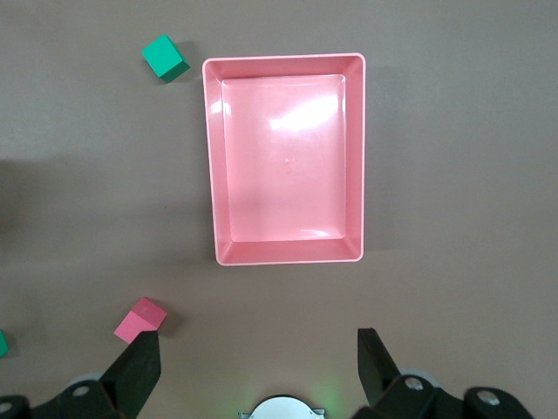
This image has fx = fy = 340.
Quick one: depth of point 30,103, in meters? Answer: 0.598m or so.
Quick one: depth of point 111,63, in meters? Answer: 0.584m or so.
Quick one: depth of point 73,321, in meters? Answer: 0.689m or so.
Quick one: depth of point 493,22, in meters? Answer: 0.568m or so.
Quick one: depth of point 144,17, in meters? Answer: 0.568m or so.
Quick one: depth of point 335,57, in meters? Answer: 0.503m or so.
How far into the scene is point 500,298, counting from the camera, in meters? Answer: Around 0.674m.
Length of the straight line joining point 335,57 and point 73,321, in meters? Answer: Roughly 0.709m in a straight line.
